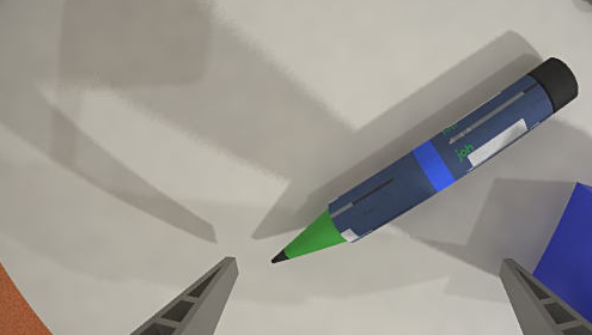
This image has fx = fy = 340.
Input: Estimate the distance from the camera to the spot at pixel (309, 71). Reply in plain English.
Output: From the viewpoint of this photo, the spot at pixel (309, 71) is 10.4 centimetres away.
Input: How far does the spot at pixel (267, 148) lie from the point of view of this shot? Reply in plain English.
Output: In this image, the depth of the spot at pixel (267, 148) is roughly 11.5 centimetres.
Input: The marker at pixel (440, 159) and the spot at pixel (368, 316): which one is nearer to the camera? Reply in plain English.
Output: Comparing the marker at pixel (440, 159) and the spot at pixel (368, 316), the smaller distance from the camera belongs to the marker at pixel (440, 159).
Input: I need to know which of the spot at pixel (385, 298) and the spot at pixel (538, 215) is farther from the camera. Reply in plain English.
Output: Of the two, the spot at pixel (385, 298) and the spot at pixel (538, 215), the farther is the spot at pixel (385, 298).
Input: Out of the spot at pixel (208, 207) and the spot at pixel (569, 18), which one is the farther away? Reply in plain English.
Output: Of the two, the spot at pixel (208, 207) and the spot at pixel (569, 18), the farther is the spot at pixel (208, 207).
